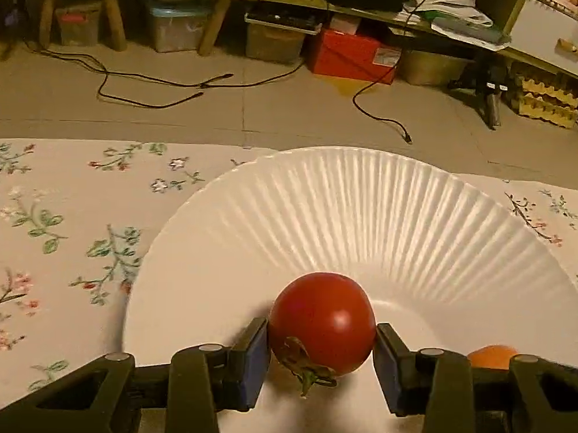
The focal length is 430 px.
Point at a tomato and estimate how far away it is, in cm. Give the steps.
Location: (321, 323)
Edges: (276, 359), (366, 295)
Span in pixels = sqrt((366 - 276)**2 + (359 - 295)**2) = 110 px
True span ~ 3.8 cm
Distance = focal length * true span / span in pixels = 430 * 3.8 / 110 = 14.9 cm
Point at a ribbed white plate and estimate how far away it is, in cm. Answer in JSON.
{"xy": [363, 207], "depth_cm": 22.3}
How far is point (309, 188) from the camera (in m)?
0.21
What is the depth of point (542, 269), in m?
0.21
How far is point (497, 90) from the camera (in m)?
1.10
